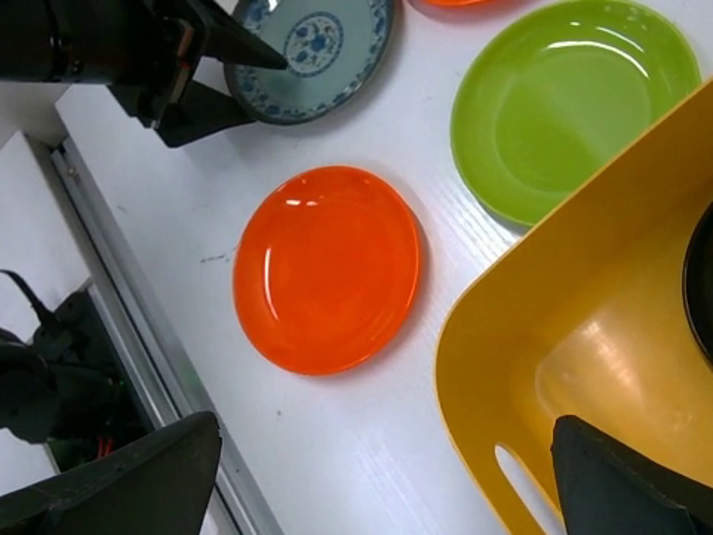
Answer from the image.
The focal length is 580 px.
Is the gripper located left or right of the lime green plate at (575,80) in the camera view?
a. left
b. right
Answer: a
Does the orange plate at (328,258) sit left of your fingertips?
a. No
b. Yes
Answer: b
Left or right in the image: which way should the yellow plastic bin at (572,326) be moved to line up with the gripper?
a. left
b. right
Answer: a
